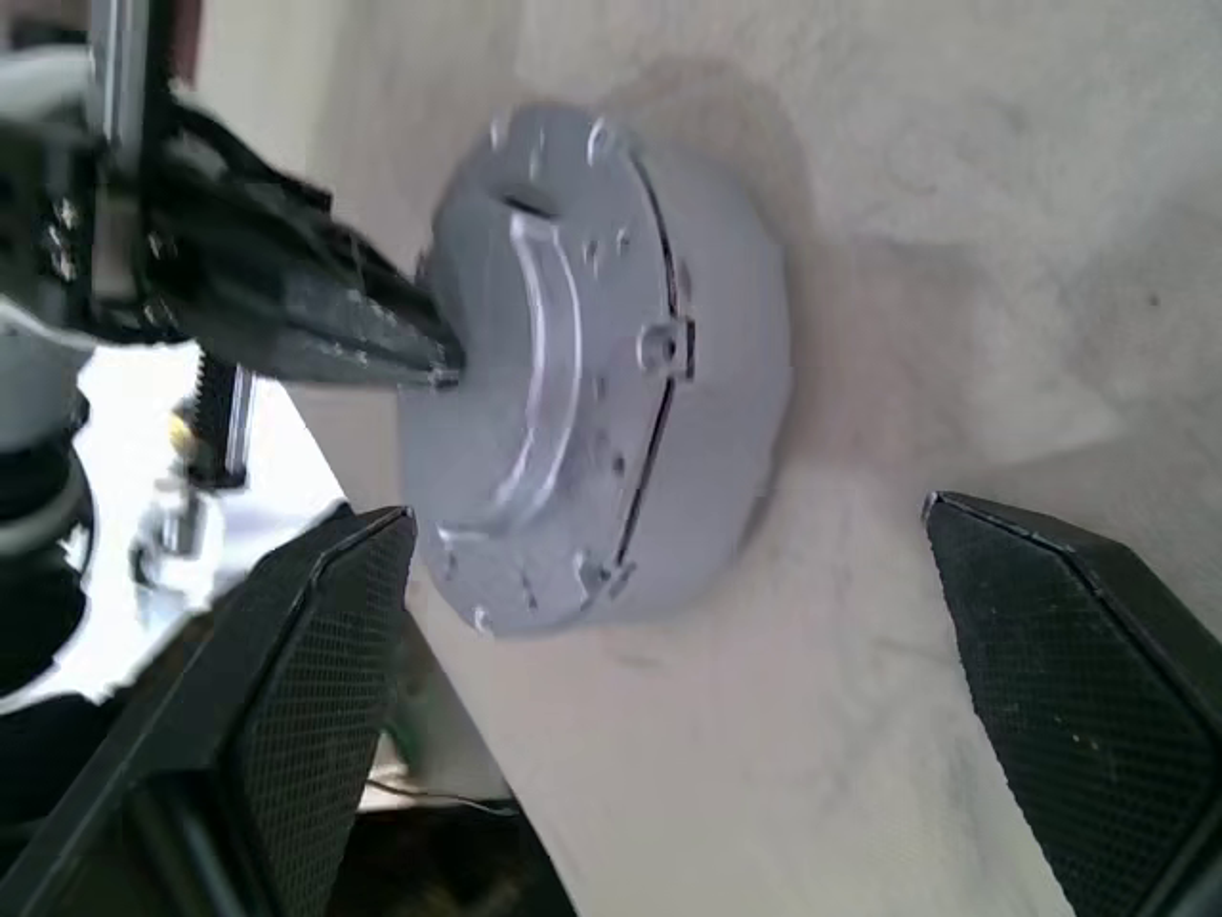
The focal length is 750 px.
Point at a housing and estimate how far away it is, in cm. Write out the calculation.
Position in the image: (716, 400)
Edges: (554, 627), (639, 139)
Size in the image = sqrt((639 - 554)^2 + (627 - 139)^2) = 495 px
Physical size: about 7.5 cm
Distance = focal length * physical size / size in the image = 750 * 7.5 / 495 = 11.4 cm
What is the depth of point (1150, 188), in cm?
8.5
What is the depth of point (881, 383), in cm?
11.1
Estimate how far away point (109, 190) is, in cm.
13.5
